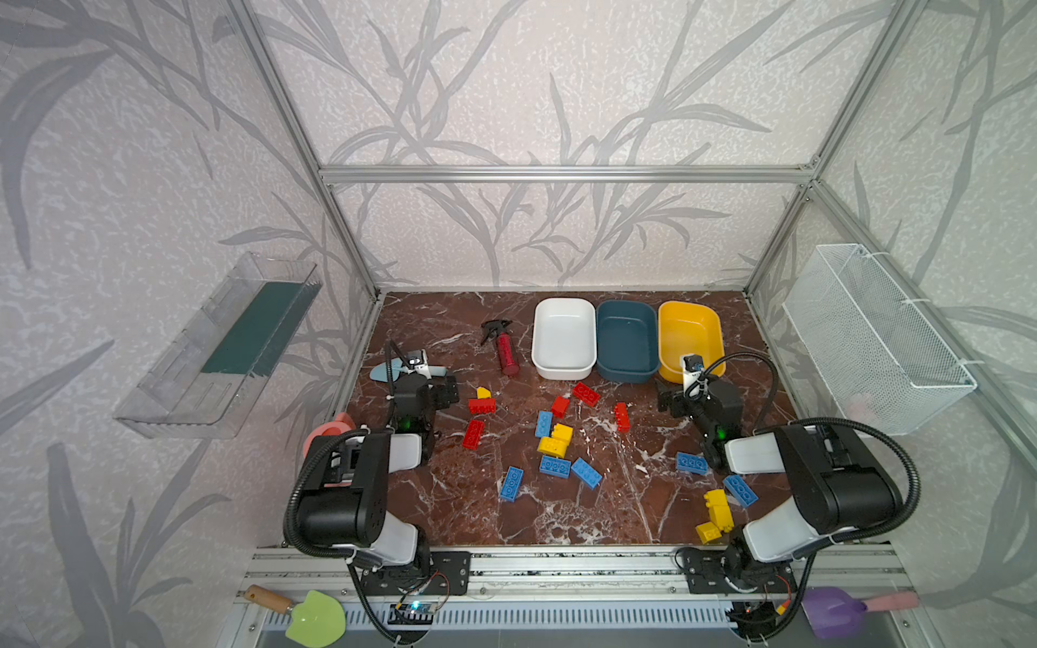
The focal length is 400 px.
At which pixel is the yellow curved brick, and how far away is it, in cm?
(556, 447), 89.5 cm
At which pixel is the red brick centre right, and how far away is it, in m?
(621, 413), 0.937 m
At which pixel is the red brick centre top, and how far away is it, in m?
(580, 391), 0.984 m
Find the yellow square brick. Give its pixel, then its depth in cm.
(560, 431), 90.7 cm
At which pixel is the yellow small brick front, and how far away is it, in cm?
(707, 532), 77.7 cm
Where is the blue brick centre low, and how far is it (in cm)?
(557, 466), 86.3 cm
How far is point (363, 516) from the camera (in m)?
0.443
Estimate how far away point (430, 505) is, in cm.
83.4
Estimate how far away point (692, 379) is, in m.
0.830
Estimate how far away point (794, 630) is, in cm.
69.6
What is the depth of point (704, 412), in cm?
77.5
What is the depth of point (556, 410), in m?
0.957
